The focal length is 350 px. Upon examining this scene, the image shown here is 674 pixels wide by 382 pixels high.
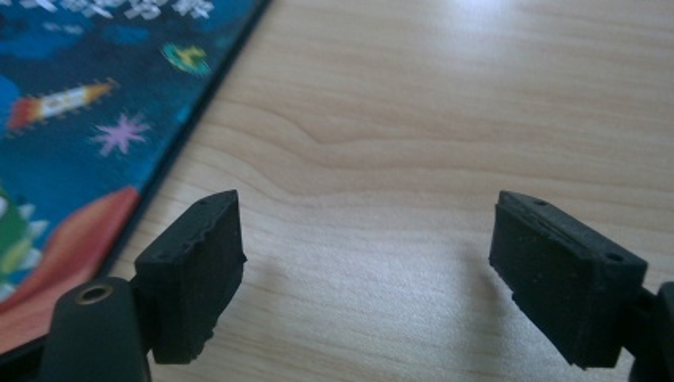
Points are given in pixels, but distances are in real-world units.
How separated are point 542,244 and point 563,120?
9.0cm

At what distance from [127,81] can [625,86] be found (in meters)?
0.223

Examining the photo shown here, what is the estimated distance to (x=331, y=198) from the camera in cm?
12.7

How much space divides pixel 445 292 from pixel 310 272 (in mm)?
44

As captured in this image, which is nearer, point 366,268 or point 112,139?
point 366,268

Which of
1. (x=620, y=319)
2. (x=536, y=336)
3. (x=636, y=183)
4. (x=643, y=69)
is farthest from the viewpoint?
(x=643, y=69)

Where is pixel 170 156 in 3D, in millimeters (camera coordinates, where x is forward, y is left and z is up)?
(140, 67, 14)

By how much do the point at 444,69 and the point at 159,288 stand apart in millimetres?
145

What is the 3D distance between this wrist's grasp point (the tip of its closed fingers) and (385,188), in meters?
0.020

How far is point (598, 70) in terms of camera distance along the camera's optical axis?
5.98 inches

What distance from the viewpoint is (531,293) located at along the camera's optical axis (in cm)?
7.8

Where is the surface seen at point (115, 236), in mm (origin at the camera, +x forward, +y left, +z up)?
(122, 79, -16)

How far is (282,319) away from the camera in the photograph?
106mm

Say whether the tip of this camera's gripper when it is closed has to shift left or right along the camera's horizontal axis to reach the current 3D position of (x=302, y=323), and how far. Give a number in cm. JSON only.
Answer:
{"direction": "left", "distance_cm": 1.9}

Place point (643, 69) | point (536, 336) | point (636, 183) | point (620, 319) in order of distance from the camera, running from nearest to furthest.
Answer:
1. point (620, 319)
2. point (536, 336)
3. point (636, 183)
4. point (643, 69)

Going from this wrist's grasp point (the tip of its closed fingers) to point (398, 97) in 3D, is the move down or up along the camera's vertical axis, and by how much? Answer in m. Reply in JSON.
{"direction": "up", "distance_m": 0.047}

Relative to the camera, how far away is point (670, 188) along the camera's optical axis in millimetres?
123

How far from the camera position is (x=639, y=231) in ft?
0.381

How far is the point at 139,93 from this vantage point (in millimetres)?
158

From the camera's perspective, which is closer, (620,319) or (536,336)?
(620,319)

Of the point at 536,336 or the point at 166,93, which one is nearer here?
the point at 536,336

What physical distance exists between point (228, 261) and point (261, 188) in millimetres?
51

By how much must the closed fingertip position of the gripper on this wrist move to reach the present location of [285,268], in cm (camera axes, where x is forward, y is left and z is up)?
(0.2, 2.6, -1.9)

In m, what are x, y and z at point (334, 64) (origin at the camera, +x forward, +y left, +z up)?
(0.163, 0.001, 0.059)

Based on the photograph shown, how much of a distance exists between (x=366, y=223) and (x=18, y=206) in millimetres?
131

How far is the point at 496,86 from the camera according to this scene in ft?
0.494

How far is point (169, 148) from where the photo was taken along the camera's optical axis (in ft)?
0.465
